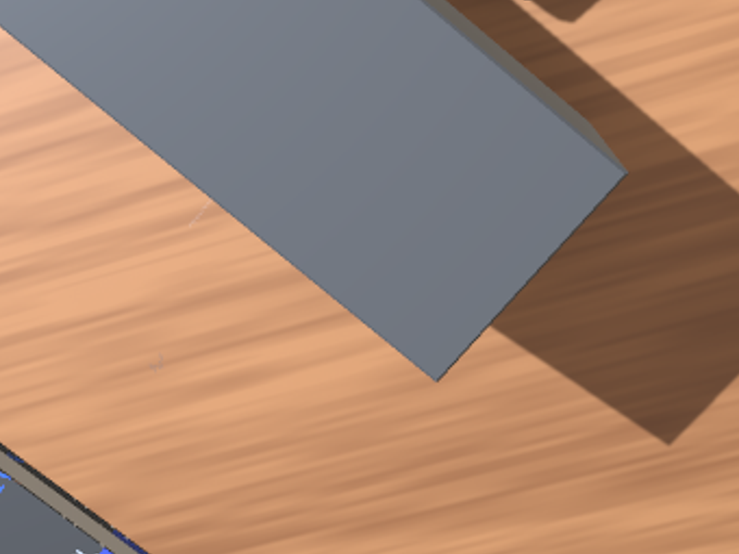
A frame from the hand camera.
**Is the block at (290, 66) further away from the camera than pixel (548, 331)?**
No

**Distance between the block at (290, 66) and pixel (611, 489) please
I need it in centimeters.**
Approximately 16.4 centimeters.

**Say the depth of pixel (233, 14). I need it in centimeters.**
About 25.7 centimeters.

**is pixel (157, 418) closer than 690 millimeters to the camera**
Yes

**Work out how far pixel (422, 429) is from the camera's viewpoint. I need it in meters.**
The depth is 0.356 meters.

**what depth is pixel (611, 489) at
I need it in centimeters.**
Close to 35.8 centimeters.

